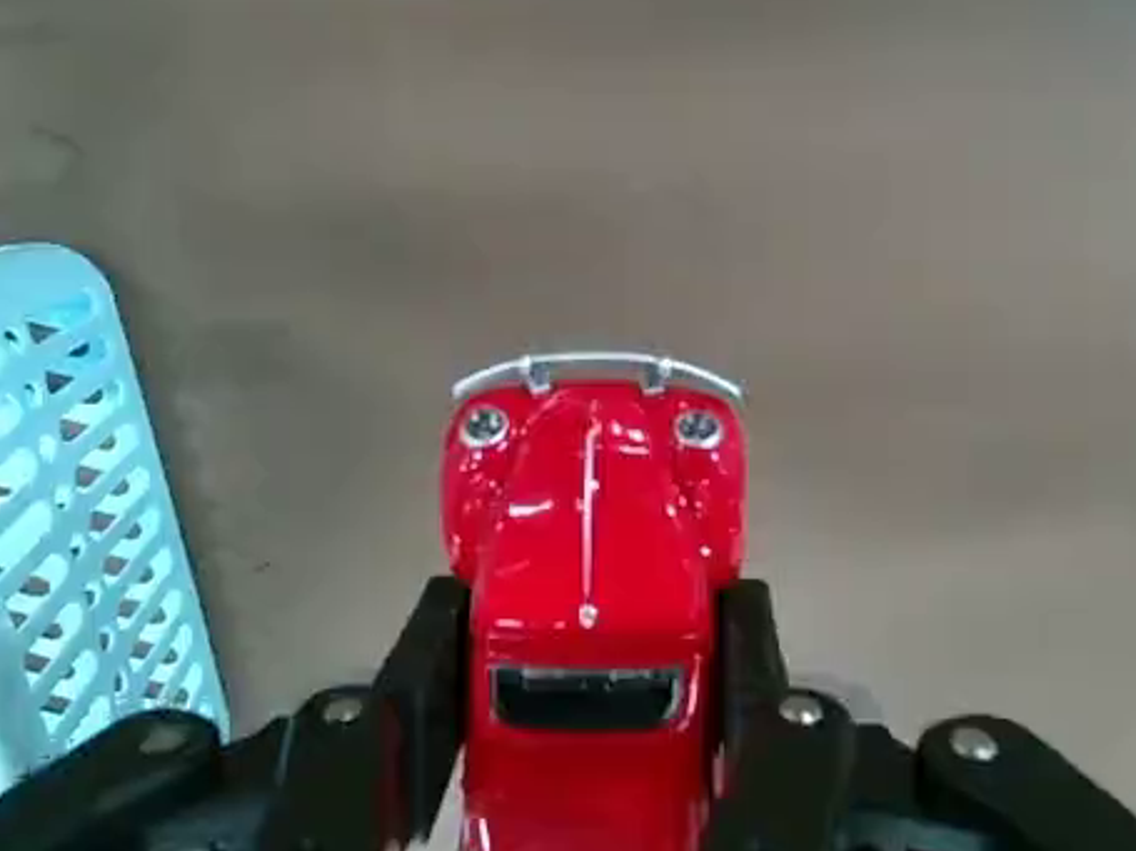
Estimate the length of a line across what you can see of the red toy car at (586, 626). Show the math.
Physical span ≈ 3.3 cm
Endpoints: (470, 626), (712, 626)
Span in pixels = 712 - 470 = 242 px
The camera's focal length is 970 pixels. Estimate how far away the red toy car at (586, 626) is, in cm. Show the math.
Depth = focal length * physical span / span in pixels = 970 * 3.3 / 242 = 13.2 cm
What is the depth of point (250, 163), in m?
0.392
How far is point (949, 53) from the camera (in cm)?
39.1
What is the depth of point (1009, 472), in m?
0.442
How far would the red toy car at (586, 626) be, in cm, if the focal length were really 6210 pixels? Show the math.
Depth = focal length * physical span / span in pixels = 6210 * 3.3 / 242 = 84.7 cm
